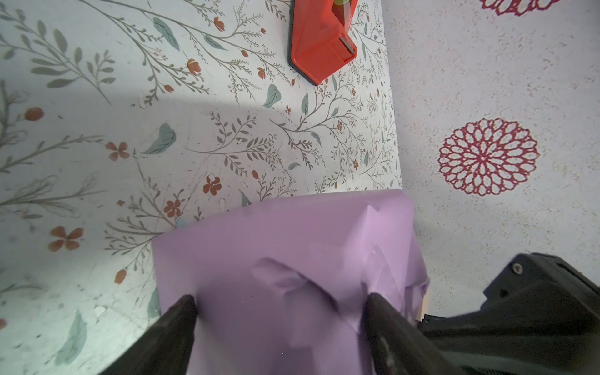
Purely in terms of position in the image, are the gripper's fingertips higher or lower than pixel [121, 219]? lower
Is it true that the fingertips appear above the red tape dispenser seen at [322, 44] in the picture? no
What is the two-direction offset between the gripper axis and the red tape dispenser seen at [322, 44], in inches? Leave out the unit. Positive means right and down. 1.6, -4.5
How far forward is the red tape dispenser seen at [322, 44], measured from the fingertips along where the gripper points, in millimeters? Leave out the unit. 220
